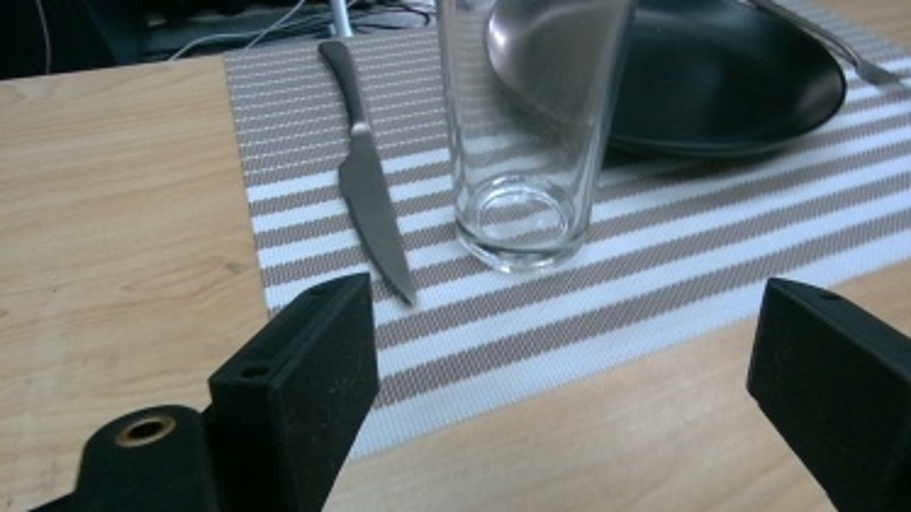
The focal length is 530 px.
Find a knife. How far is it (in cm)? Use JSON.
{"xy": [359, 171], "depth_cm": 25.4}
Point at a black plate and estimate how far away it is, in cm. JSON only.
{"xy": [734, 84], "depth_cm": 31.6}
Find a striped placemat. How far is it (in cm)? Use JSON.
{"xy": [909, 176], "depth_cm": 27.6}
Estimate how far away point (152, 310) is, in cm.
19.9
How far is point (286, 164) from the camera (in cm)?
26.1
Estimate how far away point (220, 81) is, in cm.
31.2
